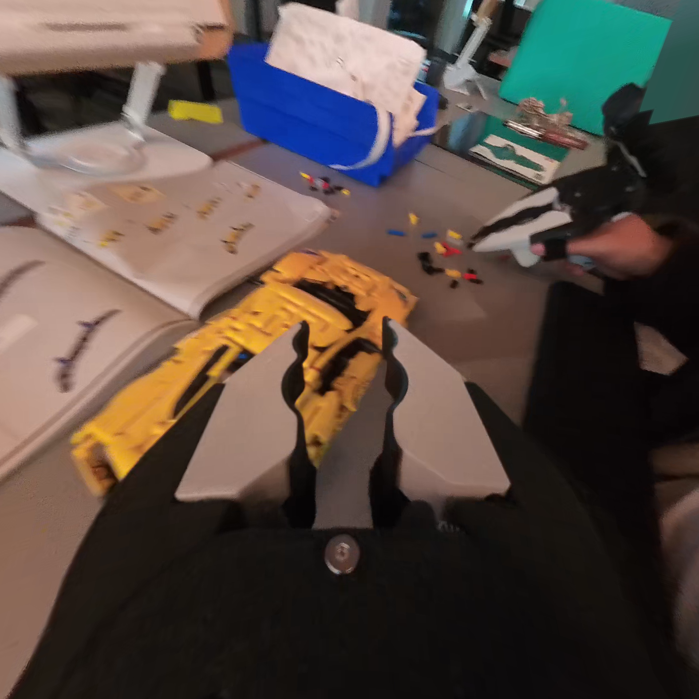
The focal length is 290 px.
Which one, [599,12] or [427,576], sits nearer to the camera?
[427,576]

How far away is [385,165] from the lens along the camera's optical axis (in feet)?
1.42

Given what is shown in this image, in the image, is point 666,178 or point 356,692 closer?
point 356,692

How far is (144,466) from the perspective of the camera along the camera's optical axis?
6.8cm

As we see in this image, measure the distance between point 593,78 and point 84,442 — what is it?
146.0 centimetres

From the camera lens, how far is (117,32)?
0.837 feet

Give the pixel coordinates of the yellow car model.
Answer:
(264, 340)

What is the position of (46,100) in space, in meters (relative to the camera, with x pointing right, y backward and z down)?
(-1.705, -1.652, -1.404)

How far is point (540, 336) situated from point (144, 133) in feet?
2.02

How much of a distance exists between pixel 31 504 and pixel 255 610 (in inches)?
8.52

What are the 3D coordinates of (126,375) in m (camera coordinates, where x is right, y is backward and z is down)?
(-0.164, -0.215, 0.019)

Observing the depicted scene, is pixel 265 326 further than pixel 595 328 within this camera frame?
No

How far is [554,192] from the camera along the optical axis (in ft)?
1.14

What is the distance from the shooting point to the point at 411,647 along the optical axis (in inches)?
1.58

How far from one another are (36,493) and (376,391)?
0.23 m

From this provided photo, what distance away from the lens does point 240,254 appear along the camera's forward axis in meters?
0.31

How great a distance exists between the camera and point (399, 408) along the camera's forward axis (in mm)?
84

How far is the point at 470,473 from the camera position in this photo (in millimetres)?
67
